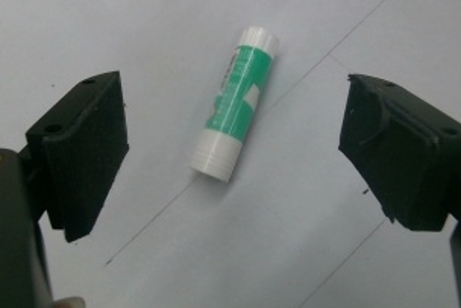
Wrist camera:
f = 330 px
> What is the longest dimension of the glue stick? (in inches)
3.7in
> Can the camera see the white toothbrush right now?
no
